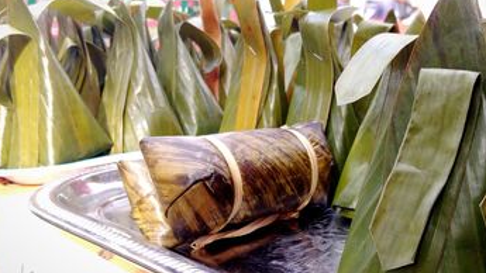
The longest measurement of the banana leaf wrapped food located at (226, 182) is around 0.132 meters.
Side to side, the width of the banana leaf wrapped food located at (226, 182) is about 0.067 meters.
